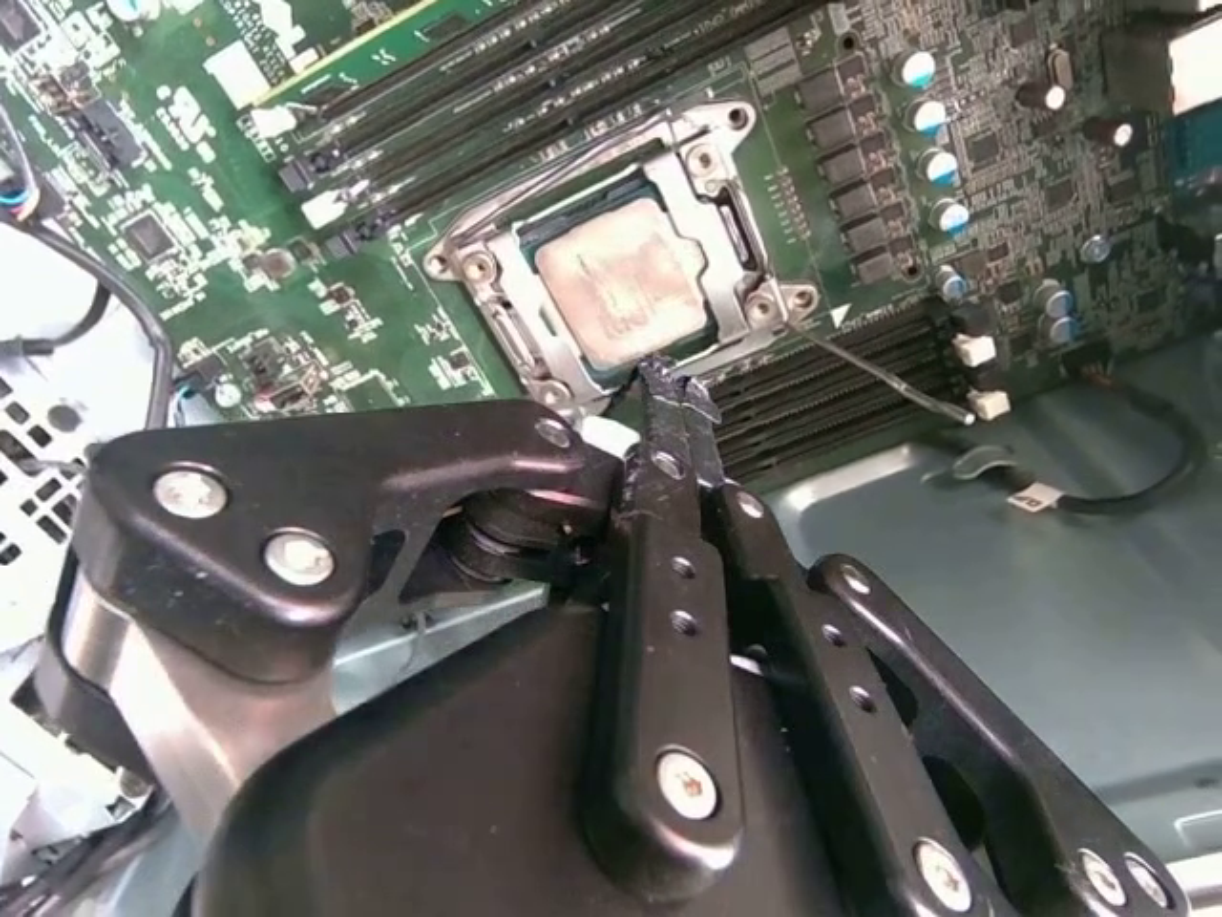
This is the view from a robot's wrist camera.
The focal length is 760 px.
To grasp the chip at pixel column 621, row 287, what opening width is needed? About 0.04 m, judging by the image.
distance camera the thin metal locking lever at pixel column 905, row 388 Roughly 0.24 m.
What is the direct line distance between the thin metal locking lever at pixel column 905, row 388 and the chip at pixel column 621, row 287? About 0.10 m apart.
